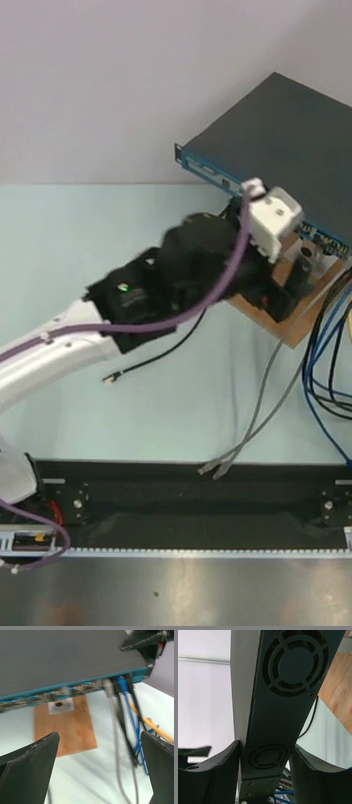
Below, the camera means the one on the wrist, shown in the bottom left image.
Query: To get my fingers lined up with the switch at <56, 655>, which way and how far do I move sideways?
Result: 87 millimetres left
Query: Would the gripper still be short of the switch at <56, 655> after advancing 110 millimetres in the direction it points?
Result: yes
